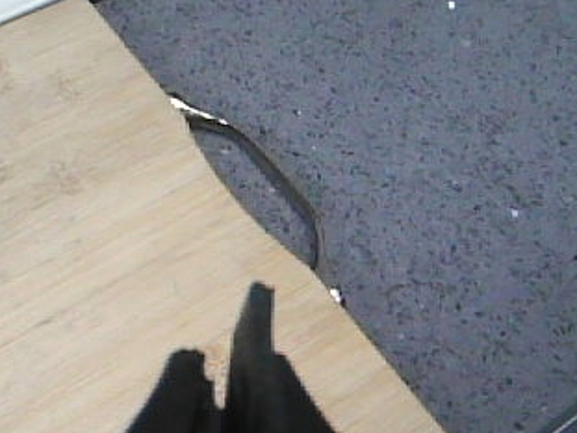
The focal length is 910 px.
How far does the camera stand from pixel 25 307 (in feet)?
0.969

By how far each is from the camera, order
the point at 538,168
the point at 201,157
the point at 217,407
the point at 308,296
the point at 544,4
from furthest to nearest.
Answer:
the point at 544,4, the point at 538,168, the point at 201,157, the point at 308,296, the point at 217,407

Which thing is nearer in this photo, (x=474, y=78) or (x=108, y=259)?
(x=108, y=259)

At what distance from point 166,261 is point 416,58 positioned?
0.153 metres

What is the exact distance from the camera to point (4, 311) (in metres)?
0.294

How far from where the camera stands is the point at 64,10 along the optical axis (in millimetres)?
374

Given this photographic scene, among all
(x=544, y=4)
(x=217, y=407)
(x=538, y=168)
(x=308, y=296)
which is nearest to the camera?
(x=217, y=407)

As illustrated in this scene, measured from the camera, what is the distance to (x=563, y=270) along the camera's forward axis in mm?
339

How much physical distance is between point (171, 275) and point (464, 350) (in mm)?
104

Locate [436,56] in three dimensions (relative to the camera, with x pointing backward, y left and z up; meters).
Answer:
(-0.396, -0.064, 0.069)

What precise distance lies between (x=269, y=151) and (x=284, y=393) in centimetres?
25.8

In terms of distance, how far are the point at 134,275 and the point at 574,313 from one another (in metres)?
0.155

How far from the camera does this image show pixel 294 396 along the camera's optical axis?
4.17 inches

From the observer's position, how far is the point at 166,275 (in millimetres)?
307

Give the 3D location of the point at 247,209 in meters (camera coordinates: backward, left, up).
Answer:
(-0.340, 0.015, 0.003)

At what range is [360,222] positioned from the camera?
344 mm

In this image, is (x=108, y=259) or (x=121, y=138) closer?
(x=108, y=259)

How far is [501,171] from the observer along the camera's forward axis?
14.26 inches

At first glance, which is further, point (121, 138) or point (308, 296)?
point (121, 138)

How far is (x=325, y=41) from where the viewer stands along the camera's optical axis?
1.300ft

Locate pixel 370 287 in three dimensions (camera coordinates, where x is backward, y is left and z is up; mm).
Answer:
(-329, -29, -25)

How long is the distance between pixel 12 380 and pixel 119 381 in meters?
0.033
